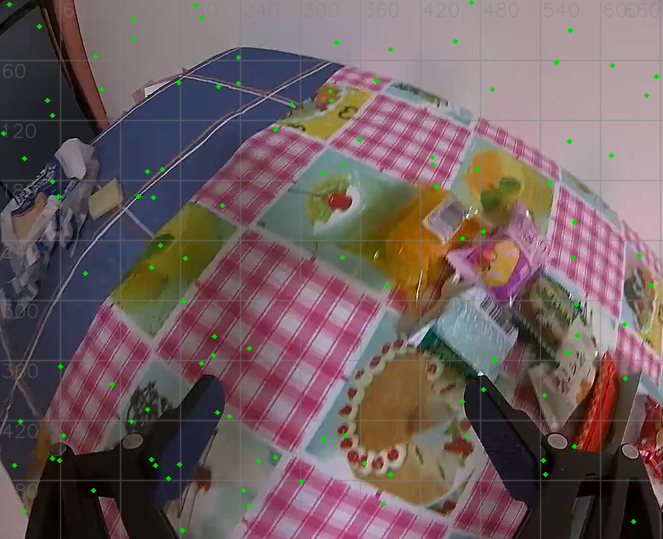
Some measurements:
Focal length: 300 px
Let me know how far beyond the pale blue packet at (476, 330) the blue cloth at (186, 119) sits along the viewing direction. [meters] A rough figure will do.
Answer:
0.13 metres
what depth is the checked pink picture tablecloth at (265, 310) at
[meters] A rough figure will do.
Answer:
0.20 metres
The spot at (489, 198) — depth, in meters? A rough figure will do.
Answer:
0.26 metres
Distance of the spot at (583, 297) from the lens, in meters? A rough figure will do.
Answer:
0.22 metres
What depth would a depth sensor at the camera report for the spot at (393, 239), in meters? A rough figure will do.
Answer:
0.19 metres
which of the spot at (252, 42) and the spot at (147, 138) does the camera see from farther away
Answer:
The spot at (252, 42)
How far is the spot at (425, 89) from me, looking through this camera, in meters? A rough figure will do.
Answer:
0.34 metres
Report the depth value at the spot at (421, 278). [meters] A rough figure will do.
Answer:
0.19 metres
